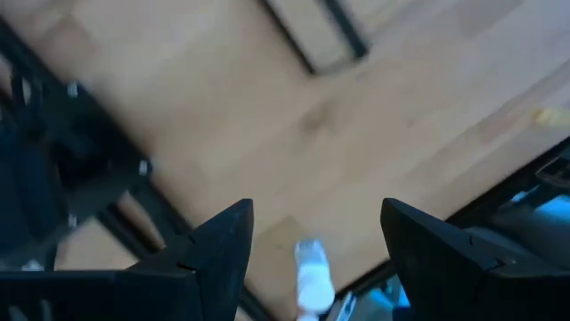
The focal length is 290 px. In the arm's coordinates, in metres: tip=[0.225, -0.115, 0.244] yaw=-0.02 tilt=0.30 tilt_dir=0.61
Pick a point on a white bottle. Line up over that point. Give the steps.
White bottle: at (315, 289)
Where the gripper would land: (246, 143)
Offset right in the picture ≈ 0.064 m
Offset up in the picture ≈ -0.157 m
Picture right, in the arm's axes = (cos(yaw), sin(yaw)) = (cos(-0.02), sin(-0.02)) = (1.000, -0.020)
Picture up, in the arm's axes = (-sin(yaw), cos(yaw)) = (0.020, 1.000)
Move = offset right · picture right + offset up · picture up = 0.064 · (1.000, -0.020) + (-0.157) · (0.020, 1.000) = (0.061, -0.158) m
Goal = tip + move = (0.225, -0.115) + (0.061, -0.158) = (0.286, -0.273) m
Distance to move = √(0.061² + (-0.158)²) = 0.169 m
Lined up already (within 0.02 m)? 0.169 ≥ 0.02, so no
